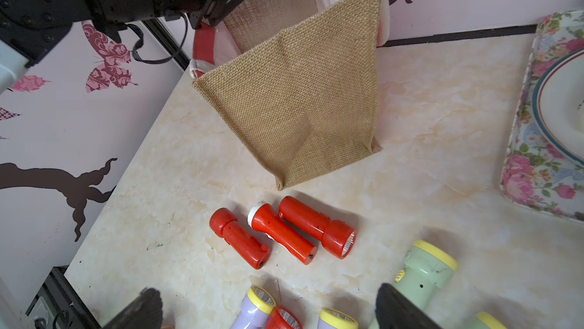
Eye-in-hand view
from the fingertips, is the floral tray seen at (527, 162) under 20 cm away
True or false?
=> false
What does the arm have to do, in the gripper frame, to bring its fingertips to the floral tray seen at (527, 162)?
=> 33.0 cm right, 2.5 cm down, 19.8 cm forward
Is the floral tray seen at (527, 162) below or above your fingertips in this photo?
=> above
